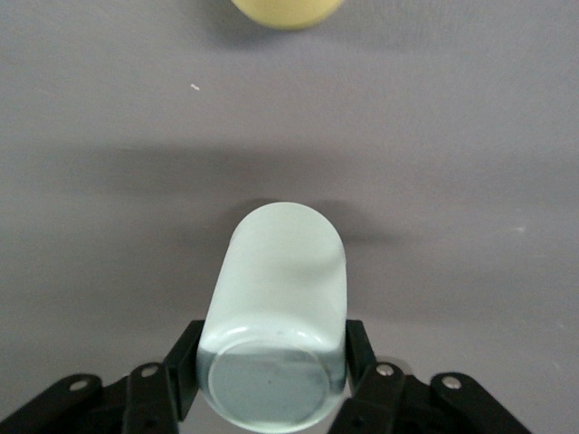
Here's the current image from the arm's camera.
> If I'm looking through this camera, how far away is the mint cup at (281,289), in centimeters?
13.1
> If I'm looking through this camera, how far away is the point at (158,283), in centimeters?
25.7
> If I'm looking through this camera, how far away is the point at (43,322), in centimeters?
27.7
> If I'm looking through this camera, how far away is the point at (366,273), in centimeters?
24.3
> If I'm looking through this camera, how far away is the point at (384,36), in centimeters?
18.7
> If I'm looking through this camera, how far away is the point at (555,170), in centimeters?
20.9
